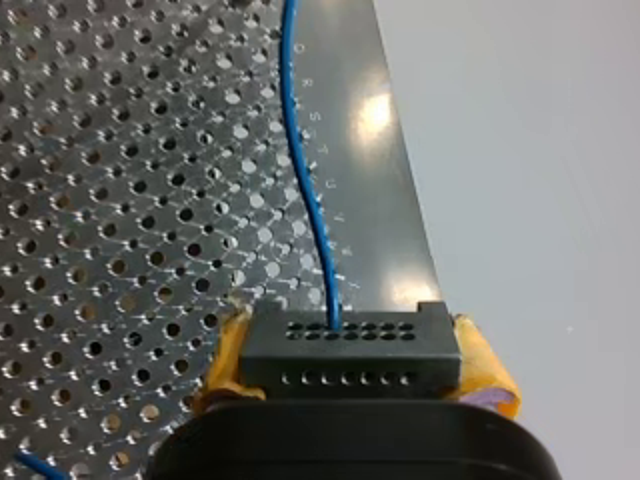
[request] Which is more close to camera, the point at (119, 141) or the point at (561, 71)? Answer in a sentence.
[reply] Looking at the point at (119, 141) and the point at (561, 71), the camera sits closer to the point at (119, 141).
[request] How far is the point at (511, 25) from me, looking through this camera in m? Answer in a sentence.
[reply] The depth at the point at (511, 25) is 0.379 meters.
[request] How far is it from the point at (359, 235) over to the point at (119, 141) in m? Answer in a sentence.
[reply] Between the point at (359, 235) and the point at (119, 141), the distance is 0.139 meters.
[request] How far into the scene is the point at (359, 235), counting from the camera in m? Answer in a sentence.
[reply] From the lens, the point at (359, 235) is about 0.343 meters away.
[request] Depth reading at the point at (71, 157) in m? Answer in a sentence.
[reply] The photo places the point at (71, 157) at a depth of 0.323 meters.
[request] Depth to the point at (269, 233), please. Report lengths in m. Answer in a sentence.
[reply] The point at (269, 233) appears at a camera distance of 0.336 meters.
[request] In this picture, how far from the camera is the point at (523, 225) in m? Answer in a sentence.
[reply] The z-distance from the camera to the point at (523, 225) is 0.371 meters.
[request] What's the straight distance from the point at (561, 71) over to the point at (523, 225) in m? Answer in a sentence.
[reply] The distance from the point at (561, 71) to the point at (523, 225) is 0.102 meters.
